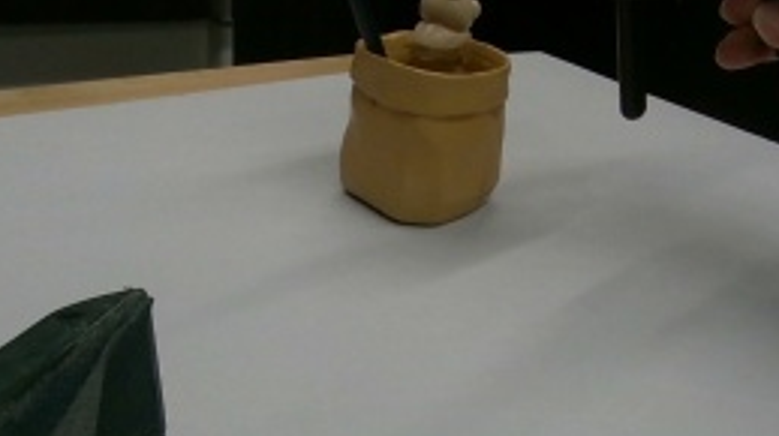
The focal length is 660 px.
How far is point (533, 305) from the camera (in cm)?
28.6
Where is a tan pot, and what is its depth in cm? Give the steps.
Pixel: (428, 115)
Opposite edges: (413, 224), (431, 72)
Size in the image = √((431 − 413)² + (224 − 72)²) = 153 px
True size ≈ 7.4 cm
Distance from the camera = focal length × true size / size in the image = 660 × 7.4 / 153 = 31.9 cm
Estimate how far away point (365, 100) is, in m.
0.303
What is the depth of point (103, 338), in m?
0.074
